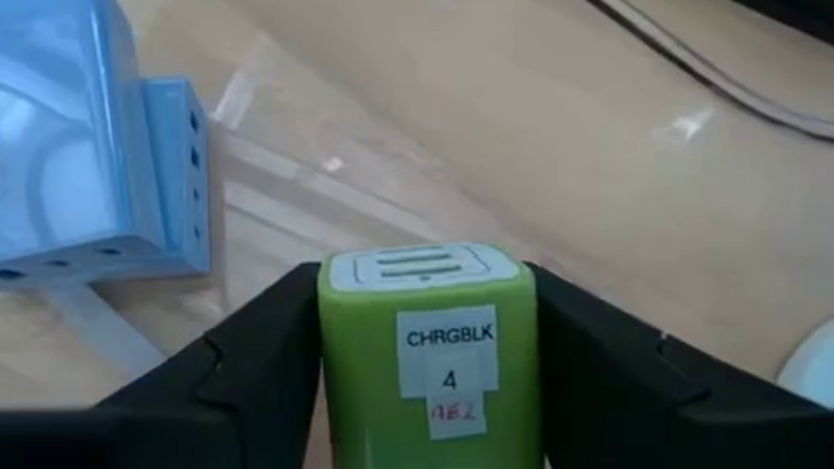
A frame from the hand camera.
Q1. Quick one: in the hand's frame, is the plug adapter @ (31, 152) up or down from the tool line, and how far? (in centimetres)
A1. 2.3 up

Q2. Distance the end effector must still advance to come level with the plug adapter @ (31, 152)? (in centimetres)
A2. 0.9

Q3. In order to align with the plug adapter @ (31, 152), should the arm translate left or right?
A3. left

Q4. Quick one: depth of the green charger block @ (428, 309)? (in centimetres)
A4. 8.2

